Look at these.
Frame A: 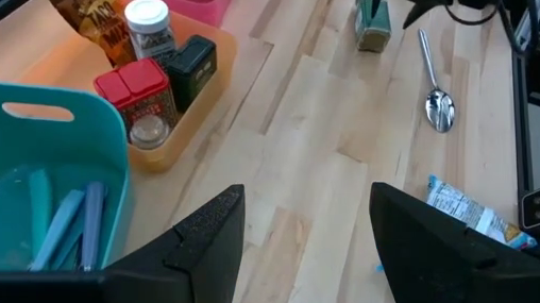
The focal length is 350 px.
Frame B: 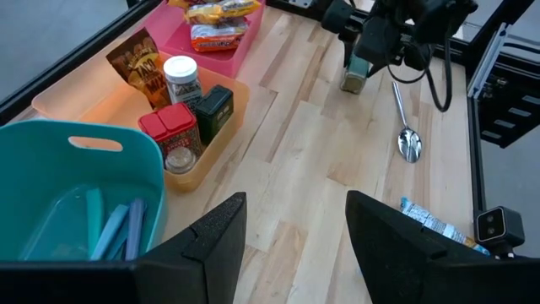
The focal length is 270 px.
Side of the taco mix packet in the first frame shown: left.
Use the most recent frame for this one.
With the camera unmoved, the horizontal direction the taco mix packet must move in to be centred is right.
